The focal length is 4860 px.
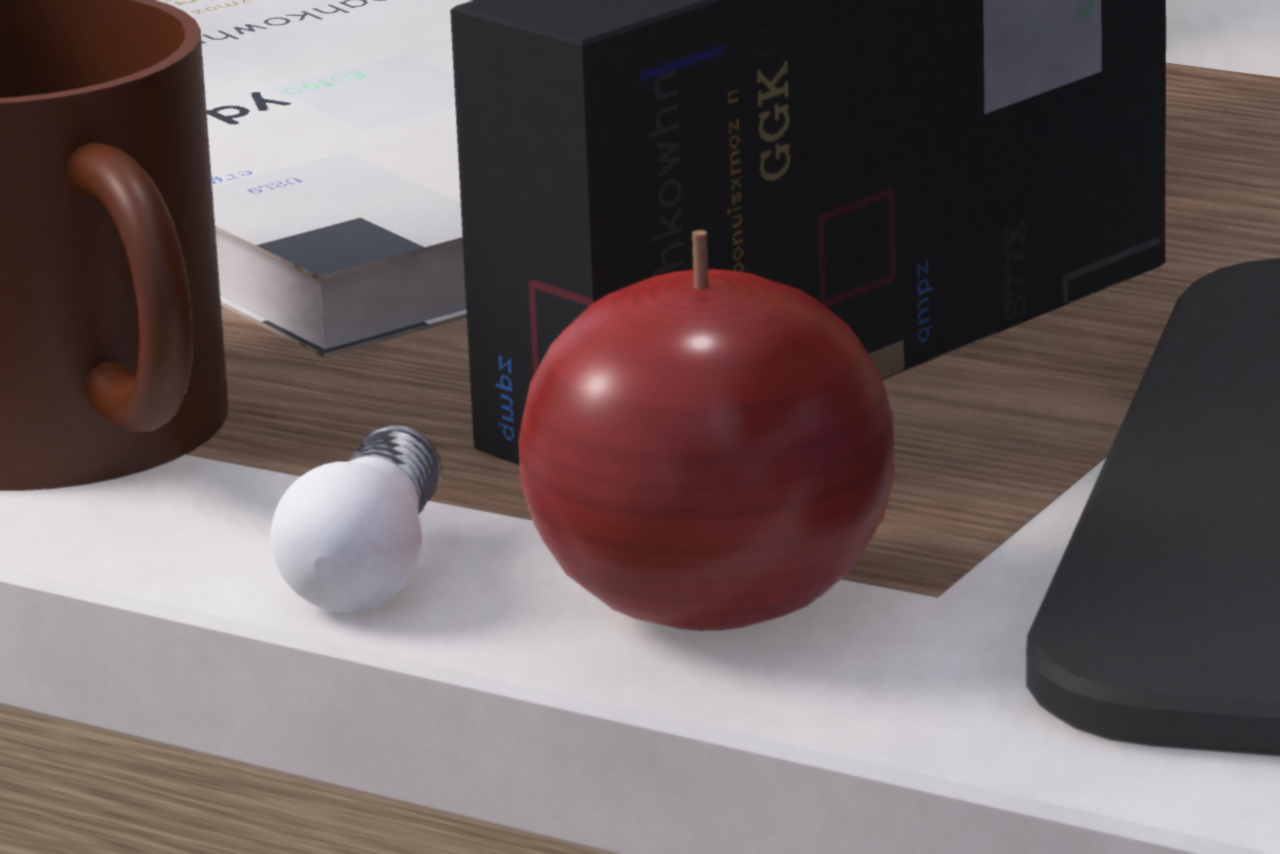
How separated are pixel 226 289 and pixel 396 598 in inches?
6.43

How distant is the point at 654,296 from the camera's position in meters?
0.86

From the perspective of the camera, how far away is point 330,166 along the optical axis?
1.06 m

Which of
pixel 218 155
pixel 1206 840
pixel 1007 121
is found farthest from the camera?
pixel 218 155

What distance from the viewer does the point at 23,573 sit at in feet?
2.98

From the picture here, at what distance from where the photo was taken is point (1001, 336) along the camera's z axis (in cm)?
100.3

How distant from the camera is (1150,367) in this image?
3.144 feet

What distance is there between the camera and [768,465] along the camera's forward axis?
2.747 ft

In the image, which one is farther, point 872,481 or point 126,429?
point 126,429

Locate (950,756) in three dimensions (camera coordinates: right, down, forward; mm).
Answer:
(52, 56, 821)

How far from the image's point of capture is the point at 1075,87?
1002 millimetres

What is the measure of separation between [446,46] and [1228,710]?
1.259ft

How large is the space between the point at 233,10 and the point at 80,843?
57.21 inches

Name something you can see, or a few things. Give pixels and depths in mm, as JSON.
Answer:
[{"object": "mug", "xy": [105, 243], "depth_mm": 932}]

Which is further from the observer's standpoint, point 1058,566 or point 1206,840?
point 1058,566

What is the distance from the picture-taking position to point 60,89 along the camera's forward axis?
3.244 ft

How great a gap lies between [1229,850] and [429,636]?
0.16 meters

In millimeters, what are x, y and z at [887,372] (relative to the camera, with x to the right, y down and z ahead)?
(50, -11, 982)
